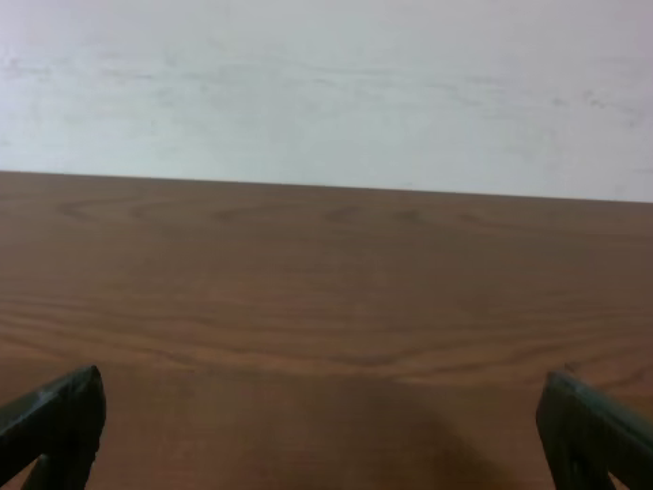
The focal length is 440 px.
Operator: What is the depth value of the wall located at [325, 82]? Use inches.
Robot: 21.8 in
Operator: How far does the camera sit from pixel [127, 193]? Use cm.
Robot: 58.0 cm
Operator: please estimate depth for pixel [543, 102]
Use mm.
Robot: 555 mm
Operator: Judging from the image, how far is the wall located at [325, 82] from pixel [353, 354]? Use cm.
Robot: 35.8 cm
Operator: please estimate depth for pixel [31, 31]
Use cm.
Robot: 53.6 cm
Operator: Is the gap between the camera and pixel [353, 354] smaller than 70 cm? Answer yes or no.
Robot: yes
